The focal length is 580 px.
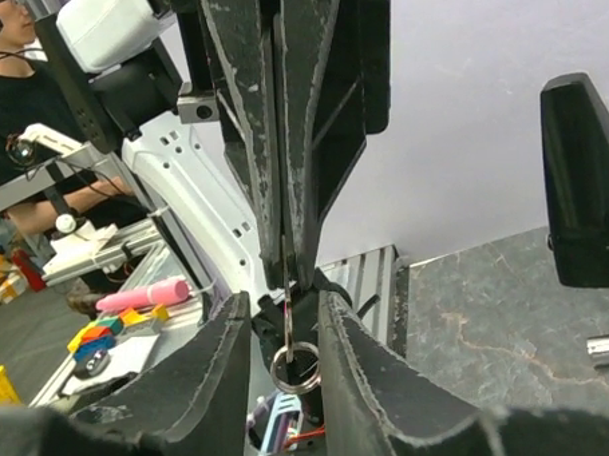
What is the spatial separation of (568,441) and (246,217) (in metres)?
0.485

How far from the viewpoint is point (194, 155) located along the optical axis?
20.41 inches

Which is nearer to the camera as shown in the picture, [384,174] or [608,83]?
[608,83]

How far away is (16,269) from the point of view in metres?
4.593

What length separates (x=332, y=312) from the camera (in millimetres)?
124

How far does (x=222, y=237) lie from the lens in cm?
50.1

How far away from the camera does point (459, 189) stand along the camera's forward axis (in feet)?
2.561

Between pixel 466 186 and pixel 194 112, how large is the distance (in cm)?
61.4

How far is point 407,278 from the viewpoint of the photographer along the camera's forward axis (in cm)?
74.0

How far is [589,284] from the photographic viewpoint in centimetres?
57.8

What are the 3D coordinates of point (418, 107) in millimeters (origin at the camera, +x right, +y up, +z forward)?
(144, 152, 739)

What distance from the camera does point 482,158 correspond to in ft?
2.482

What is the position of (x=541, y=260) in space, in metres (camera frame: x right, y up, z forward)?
(0.264, -0.036, 0.652)

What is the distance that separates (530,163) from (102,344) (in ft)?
2.236

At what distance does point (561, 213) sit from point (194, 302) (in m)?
0.581

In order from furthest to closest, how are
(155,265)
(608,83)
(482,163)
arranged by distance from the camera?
(155,265) > (482,163) > (608,83)

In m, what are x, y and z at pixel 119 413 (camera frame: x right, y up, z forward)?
(-0.023, -0.024, 0.072)

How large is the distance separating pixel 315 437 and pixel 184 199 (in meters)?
0.257

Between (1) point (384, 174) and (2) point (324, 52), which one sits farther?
(1) point (384, 174)

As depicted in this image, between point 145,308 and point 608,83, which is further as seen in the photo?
point 145,308

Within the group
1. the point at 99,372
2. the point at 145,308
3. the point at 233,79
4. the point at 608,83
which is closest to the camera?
the point at 233,79

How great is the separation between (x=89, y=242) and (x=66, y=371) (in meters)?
0.579

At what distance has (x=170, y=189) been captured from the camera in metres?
0.509
